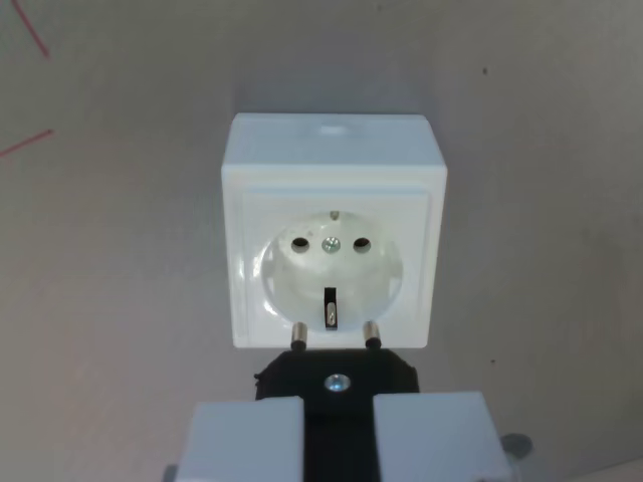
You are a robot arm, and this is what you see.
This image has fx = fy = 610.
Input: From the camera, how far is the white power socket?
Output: The depth at the white power socket is 17.9 centimeters.
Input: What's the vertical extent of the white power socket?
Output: The white power socket stands 5.2 centimeters high.
